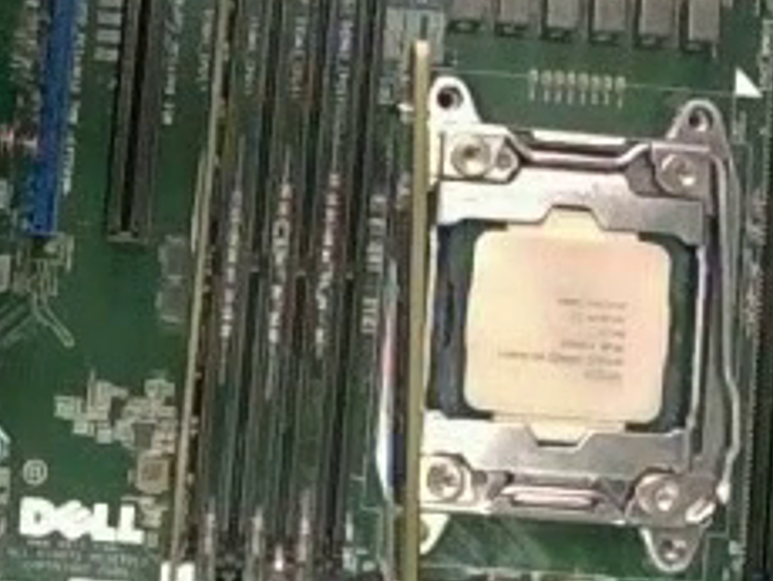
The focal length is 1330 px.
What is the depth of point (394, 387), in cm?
28.6
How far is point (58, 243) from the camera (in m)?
0.288
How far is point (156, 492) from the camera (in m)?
0.285
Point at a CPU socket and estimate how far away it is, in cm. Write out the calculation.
Pixel: (579, 246)
Edges: (576, 523), (583, 134)
Size in pixels = √((583 − 576)² + (523 − 134)²) = 389 px
True size ≈ 8.3 cm
Distance from the camera = focal length × true size / size in pixels = 1330 × 8.3 / 389 = 28.4 cm
